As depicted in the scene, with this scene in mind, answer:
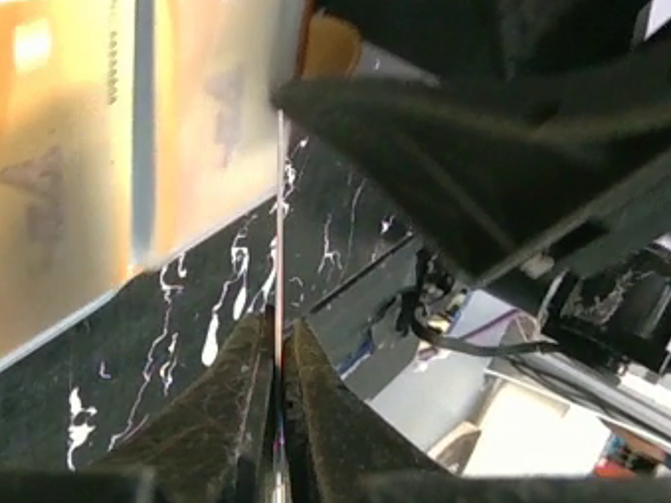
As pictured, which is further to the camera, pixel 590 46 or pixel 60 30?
pixel 590 46

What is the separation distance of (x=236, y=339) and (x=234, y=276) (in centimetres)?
16.1

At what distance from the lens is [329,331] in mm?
396

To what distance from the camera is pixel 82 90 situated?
0.532ft

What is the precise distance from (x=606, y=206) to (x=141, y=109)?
0.364 ft

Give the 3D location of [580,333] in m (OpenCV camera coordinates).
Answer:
(0.151, 0.050, 0.491)

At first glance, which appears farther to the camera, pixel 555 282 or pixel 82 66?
pixel 555 282

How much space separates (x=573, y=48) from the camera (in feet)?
0.75

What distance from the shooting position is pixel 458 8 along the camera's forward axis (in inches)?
8.96

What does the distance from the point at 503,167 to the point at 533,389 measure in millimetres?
747

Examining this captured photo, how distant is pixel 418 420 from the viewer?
0.69 metres

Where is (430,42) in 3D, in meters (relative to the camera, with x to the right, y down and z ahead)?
(0.029, -0.065, 0.241)

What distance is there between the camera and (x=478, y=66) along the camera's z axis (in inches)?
9.57

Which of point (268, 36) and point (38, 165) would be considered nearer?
point (38, 165)

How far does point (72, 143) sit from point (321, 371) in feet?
0.30

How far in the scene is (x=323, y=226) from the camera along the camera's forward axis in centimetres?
33.0

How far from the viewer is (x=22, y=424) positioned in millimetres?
216

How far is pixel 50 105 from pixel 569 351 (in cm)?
41.2

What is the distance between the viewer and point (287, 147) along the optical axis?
0.893 feet

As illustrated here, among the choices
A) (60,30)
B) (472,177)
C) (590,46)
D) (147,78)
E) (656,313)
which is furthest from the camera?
(656,313)

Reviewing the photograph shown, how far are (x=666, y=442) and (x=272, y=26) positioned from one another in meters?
0.71

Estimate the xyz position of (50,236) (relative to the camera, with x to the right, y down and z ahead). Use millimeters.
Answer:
(-66, -3, 175)

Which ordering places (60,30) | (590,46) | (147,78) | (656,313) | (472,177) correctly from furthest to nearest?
(656,313) > (590,46) > (472,177) > (147,78) > (60,30)
